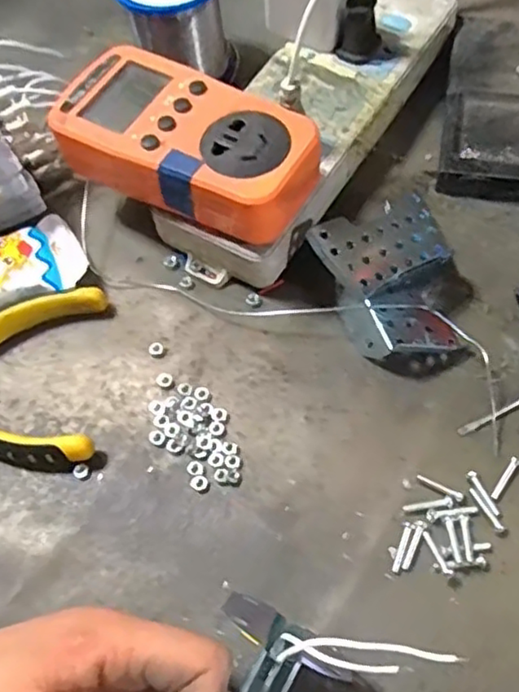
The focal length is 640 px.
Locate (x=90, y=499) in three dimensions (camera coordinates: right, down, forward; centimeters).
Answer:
(-7.9, 7.2, 29.9)

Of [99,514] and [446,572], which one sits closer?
[446,572]

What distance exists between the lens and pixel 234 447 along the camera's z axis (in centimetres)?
30.4

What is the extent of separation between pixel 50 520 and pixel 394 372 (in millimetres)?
180

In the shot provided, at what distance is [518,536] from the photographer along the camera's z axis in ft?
0.897

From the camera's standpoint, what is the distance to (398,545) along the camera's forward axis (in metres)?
0.273

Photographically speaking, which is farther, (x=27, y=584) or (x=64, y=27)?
(x=64, y=27)

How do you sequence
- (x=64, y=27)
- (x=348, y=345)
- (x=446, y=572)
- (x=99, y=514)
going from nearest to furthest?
(x=446, y=572)
(x=99, y=514)
(x=348, y=345)
(x=64, y=27)

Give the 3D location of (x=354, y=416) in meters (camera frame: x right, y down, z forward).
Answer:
(0.046, 0.034, 0.306)

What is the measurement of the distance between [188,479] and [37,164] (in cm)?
21.4

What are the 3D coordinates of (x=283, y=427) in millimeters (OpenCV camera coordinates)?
(12, 40, 309)

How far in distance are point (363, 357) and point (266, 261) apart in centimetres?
6.9

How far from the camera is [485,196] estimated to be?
37.8 centimetres

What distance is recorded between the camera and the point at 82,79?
342 mm

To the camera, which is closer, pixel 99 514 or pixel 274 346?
pixel 99 514

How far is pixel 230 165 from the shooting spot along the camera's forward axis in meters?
0.304

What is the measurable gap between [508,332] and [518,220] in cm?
7.7

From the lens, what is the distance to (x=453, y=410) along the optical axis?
0.999 ft

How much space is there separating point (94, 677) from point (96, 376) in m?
0.165

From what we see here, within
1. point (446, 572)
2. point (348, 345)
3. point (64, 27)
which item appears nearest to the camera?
point (446, 572)

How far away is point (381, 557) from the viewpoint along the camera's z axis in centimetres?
27.2

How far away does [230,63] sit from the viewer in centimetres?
43.2

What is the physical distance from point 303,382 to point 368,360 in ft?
0.114
